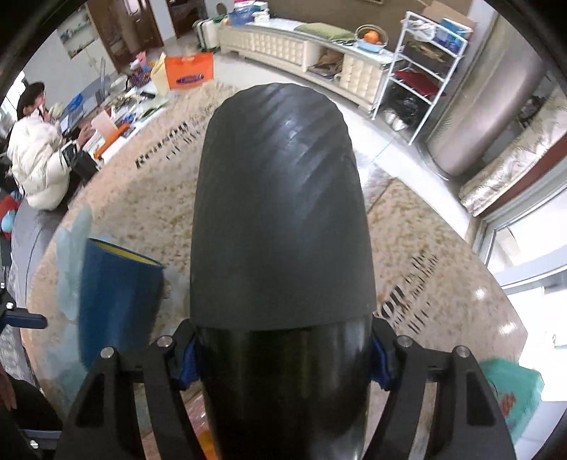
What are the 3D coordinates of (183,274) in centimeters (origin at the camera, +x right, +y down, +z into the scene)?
(-10.9, 3.7, 21.5)

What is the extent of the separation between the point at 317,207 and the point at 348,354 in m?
0.05

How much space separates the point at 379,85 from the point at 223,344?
1.43m

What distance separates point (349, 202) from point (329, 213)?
11mm

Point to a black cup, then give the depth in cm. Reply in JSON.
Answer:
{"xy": [280, 219], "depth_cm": 7.3}

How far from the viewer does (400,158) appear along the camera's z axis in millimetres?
1096

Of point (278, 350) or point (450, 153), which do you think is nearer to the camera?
point (278, 350)

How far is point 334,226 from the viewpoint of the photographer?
0.250 feet

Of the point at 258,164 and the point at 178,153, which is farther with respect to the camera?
the point at 178,153

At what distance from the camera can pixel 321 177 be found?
0.08 m

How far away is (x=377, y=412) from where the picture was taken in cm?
16.2

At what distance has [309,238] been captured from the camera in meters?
0.07

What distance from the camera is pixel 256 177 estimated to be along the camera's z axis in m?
0.07

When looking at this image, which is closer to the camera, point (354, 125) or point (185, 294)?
point (185, 294)

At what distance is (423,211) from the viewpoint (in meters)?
0.23

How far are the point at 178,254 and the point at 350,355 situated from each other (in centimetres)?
21.2

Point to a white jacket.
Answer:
[39,162]

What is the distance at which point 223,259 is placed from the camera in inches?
2.89

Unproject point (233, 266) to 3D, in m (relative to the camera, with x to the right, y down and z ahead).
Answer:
(-0.017, 0.009, 0.071)
